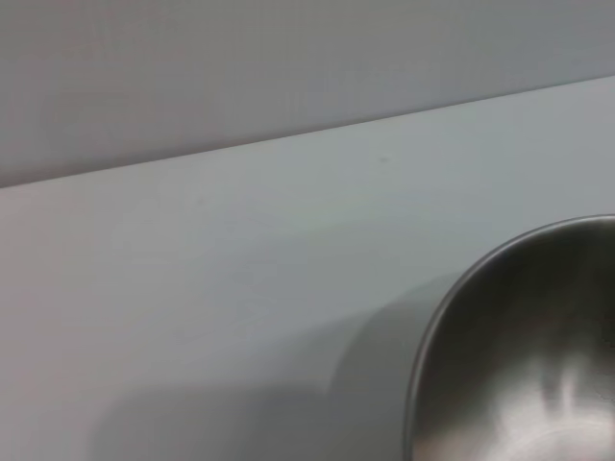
- distance from camera to the surface at 352,311: 0.34 metres.
- pixel of the plain grey wall: 239,68
- the surface at 290,229 depth from viewpoint: 0.38 metres.
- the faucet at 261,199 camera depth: No faucet in view.
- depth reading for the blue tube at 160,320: Can't see any blue tube.
